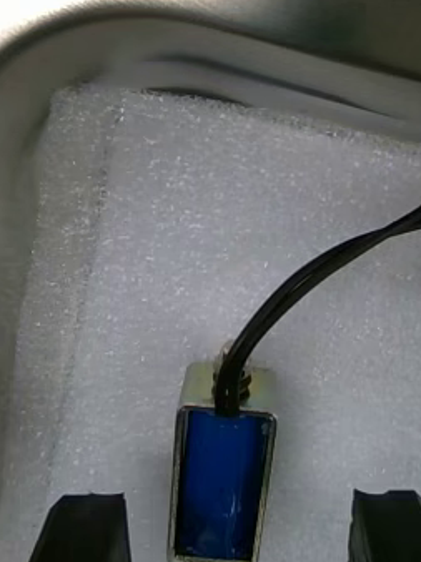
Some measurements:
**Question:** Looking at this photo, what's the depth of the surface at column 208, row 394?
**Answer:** about 107 mm

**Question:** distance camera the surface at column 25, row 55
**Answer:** about 77 mm

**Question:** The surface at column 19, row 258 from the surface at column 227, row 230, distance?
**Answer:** about 34 mm

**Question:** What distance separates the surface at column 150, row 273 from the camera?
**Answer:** about 112 mm

